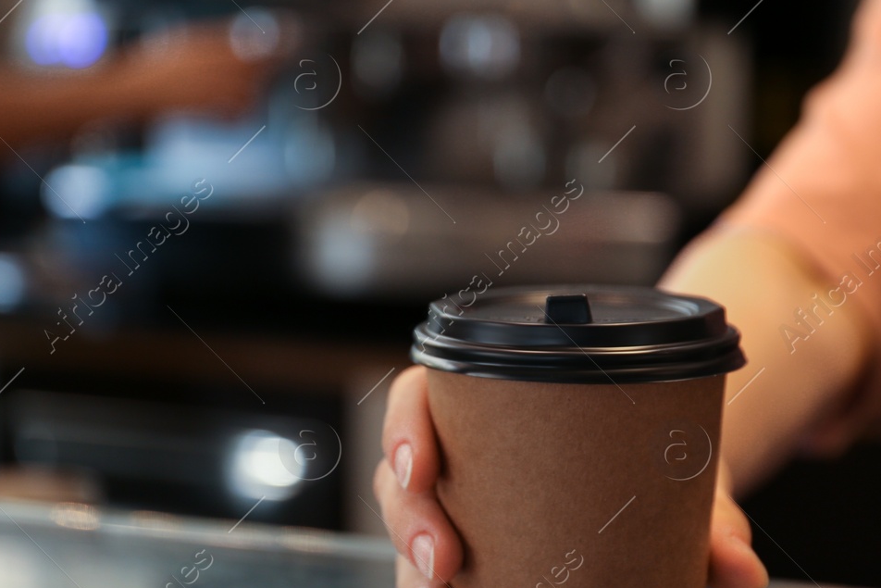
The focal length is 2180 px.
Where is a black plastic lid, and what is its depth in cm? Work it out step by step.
Position in the image: (578, 336)
Edge pixels: (413, 333), (738, 340)
Span in pixels = √((738 - 413)² + (340 - 333)²) = 325 px
Actual span ≈ 9.0 cm
Distance from the camera = focal length · actual span / span in pixels = 2180 · 9.0 / 325 = 60.4 cm
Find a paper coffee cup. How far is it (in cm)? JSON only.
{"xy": [580, 491], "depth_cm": 60.3}
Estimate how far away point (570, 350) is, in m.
0.592
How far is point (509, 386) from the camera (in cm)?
60.0
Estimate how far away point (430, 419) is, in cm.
62.8
